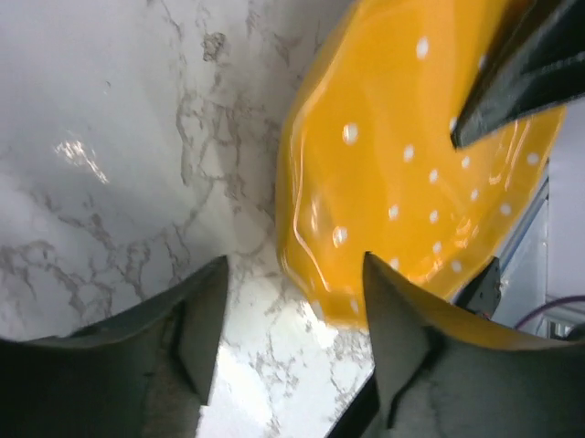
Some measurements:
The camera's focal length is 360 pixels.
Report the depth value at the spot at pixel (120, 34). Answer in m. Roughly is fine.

0.11m

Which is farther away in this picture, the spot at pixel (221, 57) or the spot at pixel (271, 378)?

the spot at pixel (271, 378)

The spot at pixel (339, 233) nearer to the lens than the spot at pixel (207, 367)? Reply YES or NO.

NO

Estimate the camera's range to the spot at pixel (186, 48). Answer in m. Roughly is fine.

0.13m

